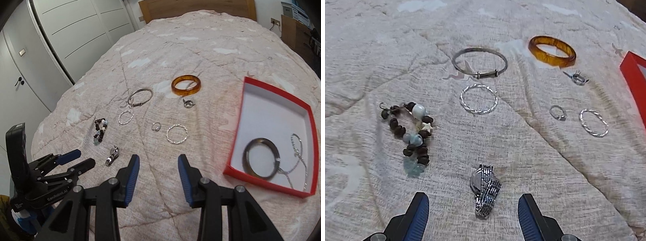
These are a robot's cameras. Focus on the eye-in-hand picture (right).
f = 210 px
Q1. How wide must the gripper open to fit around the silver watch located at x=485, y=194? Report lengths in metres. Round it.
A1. Around 0.02 metres.

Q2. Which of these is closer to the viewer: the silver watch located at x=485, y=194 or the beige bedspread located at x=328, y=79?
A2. The silver watch.

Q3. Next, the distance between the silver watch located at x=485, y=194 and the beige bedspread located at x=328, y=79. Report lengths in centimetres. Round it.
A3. Around 22 centimetres.

